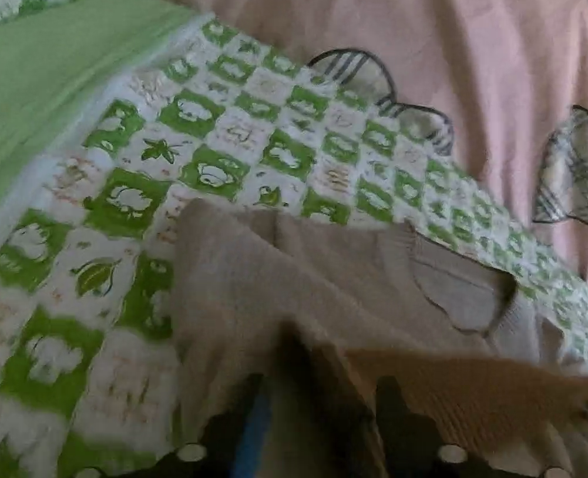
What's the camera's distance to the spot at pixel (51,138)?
18.1 cm
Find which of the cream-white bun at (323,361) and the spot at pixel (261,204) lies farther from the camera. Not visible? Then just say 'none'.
none
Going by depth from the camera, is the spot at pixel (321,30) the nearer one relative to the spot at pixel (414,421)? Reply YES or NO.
NO
